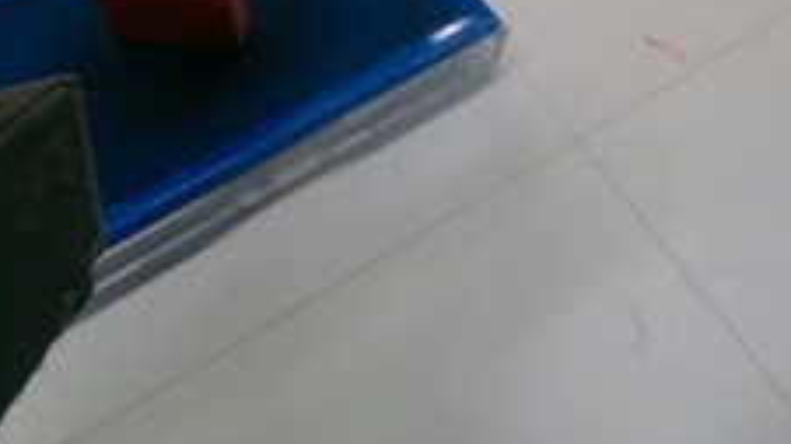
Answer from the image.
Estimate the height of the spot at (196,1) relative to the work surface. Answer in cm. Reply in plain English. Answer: It's 3.1 cm up.
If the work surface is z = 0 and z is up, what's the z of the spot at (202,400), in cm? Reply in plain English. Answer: Its height is 0.0 cm.
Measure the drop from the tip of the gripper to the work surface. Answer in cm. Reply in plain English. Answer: I'd estimate 7.7 cm.
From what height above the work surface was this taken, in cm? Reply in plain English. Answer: The camera is at 17.1 cm.
